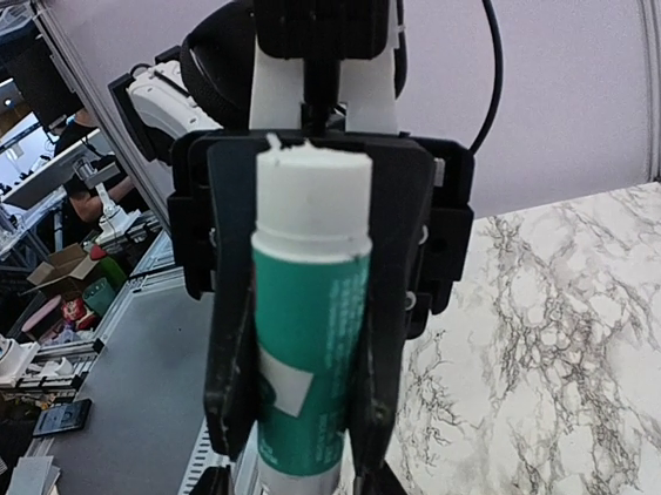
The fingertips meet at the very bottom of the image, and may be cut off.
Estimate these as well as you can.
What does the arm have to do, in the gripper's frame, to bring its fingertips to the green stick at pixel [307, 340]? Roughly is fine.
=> Right: 0 cm; up: 5 cm; back: 1 cm.
